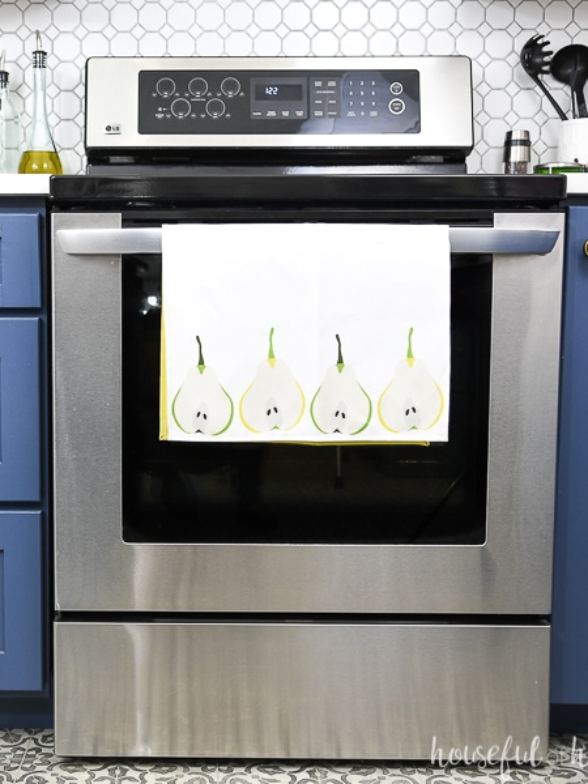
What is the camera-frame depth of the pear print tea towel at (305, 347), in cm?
114.5
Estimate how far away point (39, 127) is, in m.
1.60
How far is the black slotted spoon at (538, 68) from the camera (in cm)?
162.6
